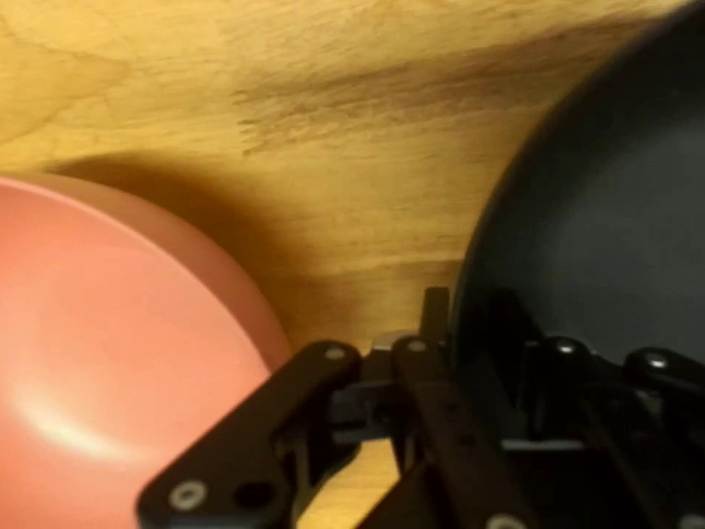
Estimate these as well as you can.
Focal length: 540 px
<question>Is point x=587, y=138 or point x=36, y=487 the nearer one?</question>
<answer>point x=587, y=138</answer>
<question>Depth to point x=31, y=109, please.</question>
<answer>207 mm</answer>
<question>how far away is point x=75, y=104 from the camera in this shot</question>
<answer>204 mm</answer>
